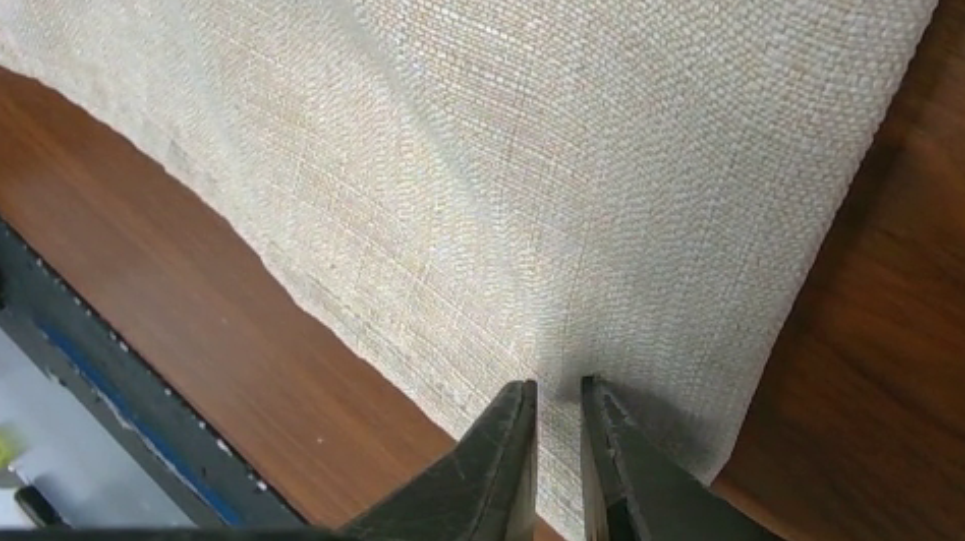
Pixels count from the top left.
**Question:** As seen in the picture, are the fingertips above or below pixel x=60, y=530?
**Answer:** above

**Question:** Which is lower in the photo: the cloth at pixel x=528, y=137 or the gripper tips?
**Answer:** the gripper tips

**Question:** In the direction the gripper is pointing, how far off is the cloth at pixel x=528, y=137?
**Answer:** roughly 0.6 inches

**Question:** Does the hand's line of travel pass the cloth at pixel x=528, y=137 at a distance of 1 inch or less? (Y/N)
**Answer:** N

